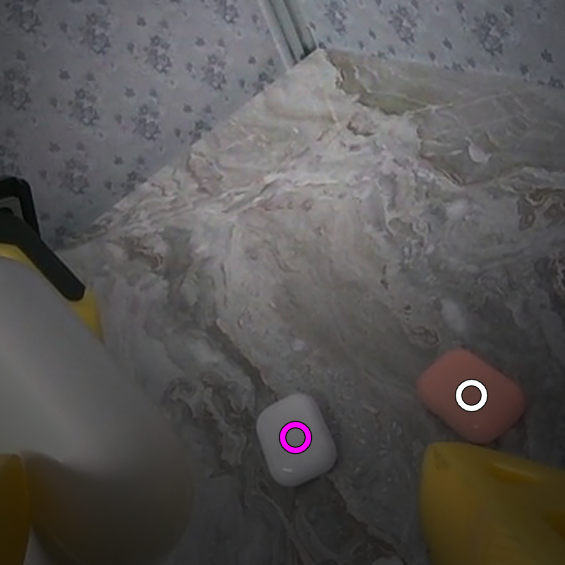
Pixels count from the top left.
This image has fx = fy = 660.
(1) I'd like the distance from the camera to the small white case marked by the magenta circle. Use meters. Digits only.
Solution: 0.415
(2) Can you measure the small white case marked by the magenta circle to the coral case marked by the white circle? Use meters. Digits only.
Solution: 0.109
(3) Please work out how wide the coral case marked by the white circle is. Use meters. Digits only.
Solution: 0.057
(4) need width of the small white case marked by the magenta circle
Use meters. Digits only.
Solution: 0.044
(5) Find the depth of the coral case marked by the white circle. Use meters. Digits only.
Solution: 0.384
